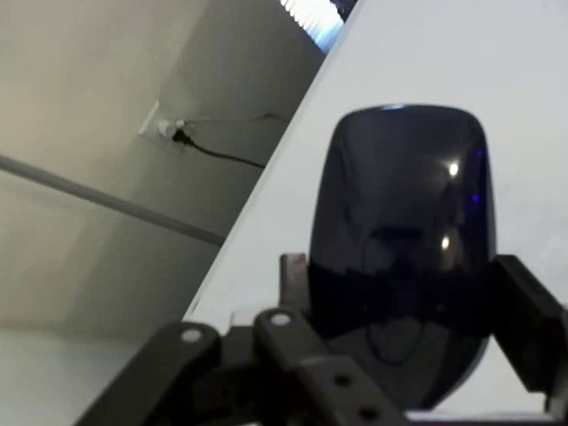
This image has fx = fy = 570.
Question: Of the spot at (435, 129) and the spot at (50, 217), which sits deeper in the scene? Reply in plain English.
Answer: It would be the spot at (50, 217).

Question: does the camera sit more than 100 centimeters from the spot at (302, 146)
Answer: no

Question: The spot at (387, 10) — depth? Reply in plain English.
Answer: Depth: 68.0 centimeters.

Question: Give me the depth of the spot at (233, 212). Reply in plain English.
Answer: Looks like 131.9 centimeters.

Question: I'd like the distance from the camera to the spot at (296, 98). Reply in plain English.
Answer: I'd estimate 130.1 centimeters.

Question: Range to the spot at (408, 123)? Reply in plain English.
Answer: Looks like 15.1 centimeters.

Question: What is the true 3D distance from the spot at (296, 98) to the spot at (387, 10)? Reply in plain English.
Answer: Best guess: 62.9 centimeters.

